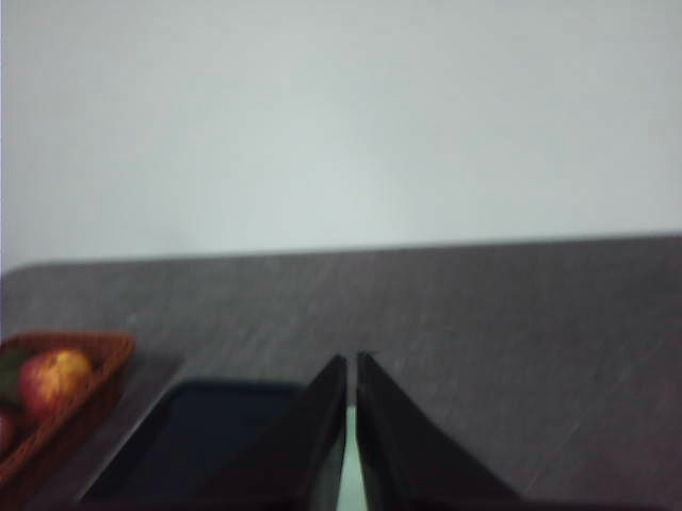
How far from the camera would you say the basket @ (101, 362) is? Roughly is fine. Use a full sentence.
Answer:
From the viewpoint of this photo, the basket @ (101, 362) is 55 cm away.
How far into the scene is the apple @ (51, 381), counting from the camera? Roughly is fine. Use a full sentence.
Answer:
The apple @ (51, 381) lies at roughly 48 cm from the camera.
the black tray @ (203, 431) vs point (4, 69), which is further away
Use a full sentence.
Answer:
Of the black tray @ (203, 431) and point (4, 69), the one sitting further away is point (4, 69).
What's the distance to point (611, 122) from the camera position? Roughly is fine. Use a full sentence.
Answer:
From the lens, point (611, 122) is about 61 cm away.
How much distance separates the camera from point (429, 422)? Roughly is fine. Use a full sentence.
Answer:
Point (429, 422) lies at roughly 9 cm from the camera.
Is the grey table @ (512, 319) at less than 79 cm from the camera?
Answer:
Yes
